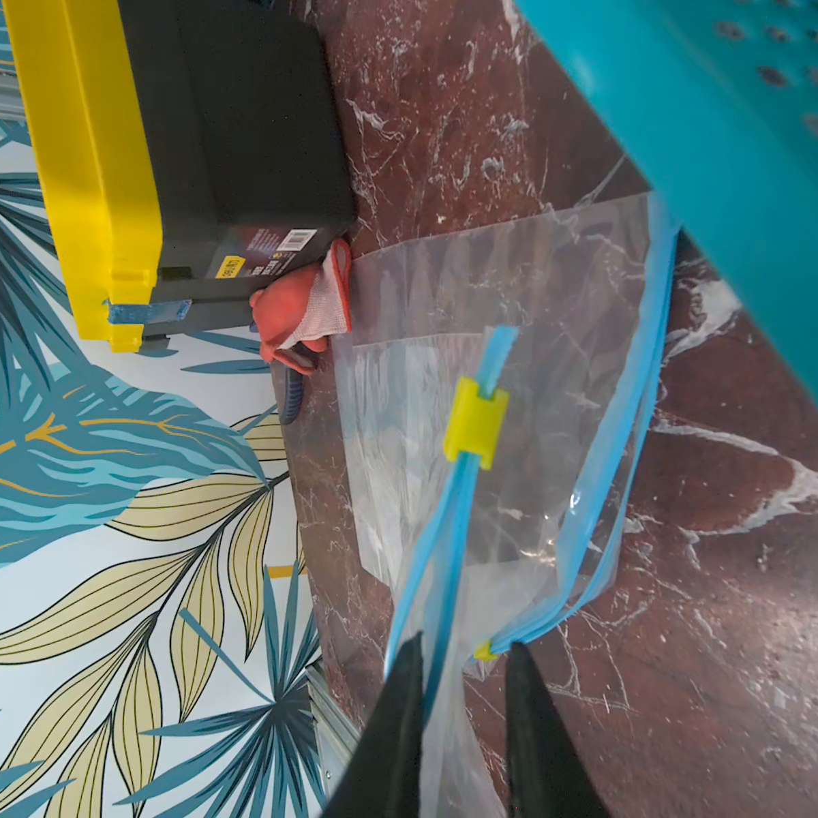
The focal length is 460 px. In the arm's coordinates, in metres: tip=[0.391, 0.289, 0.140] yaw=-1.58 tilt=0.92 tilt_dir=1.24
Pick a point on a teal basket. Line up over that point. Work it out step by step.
Teal basket: at (769, 109)
Where the gripper would land: (727, 503)
Error right in the picture ≈ 0.036 m
Error up in the picture ≈ 0.093 m
Picture right, in the arm's axes = (cos(yaw), sin(yaw)) = (cos(-1.58), sin(-1.58)) = (-0.009, -1.000)
Picture up, in the arm's axes = (-sin(yaw), cos(yaw)) = (1.000, -0.009)
Move = error right × picture right + error up × picture up = 0.036 × (-0.009, -1.000) + 0.093 × (1.000, -0.009) = (0.093, -0.037) m
New position = tip + move = (0.391, 0.289) + (0.093, -0.037) = (0.484, 0.252) m
Distance to move = √(0.093² + (-0.037)²) = 0.100 m
Already lined up (within 0.02 m)? 0.100 ≥ 0.02, so no
